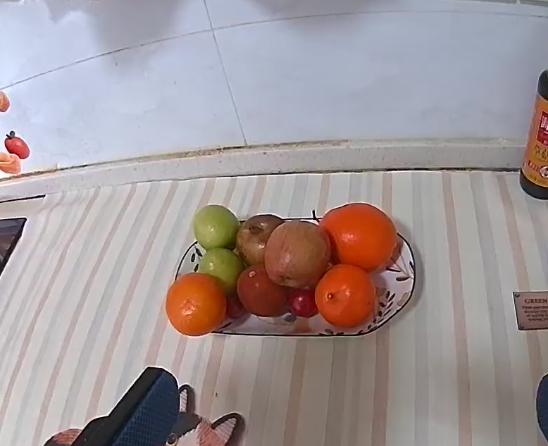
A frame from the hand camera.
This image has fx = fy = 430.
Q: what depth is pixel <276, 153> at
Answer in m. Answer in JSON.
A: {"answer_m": 0.603}
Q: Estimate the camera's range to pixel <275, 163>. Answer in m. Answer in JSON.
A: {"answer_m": 0.617}
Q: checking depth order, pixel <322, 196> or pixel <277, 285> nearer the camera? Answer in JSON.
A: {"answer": "pixel <277, 285>"}
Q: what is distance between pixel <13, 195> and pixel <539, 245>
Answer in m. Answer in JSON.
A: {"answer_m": 0.912}
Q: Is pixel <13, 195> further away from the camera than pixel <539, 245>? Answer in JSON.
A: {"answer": true}
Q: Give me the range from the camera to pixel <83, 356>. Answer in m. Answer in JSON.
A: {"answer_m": 0.493}
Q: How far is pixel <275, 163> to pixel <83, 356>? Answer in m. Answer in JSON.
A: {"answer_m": 0.368}
